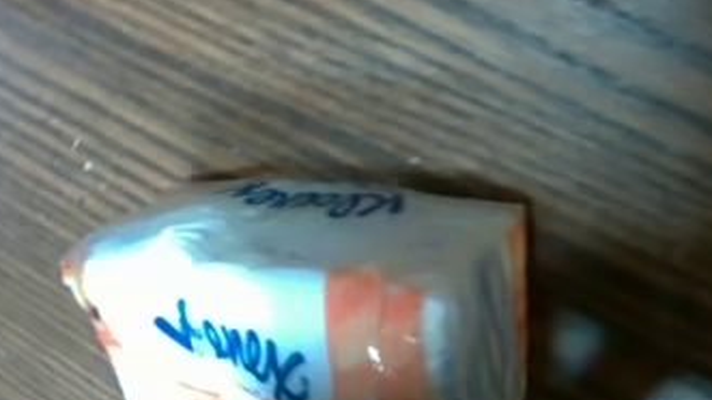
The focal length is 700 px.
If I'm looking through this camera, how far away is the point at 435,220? 77mm.
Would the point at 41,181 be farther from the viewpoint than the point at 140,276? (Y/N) Y.
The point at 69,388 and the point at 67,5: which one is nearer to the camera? The point at 67,5.
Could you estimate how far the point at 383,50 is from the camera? 80mm.
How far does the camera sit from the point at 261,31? 86mm.
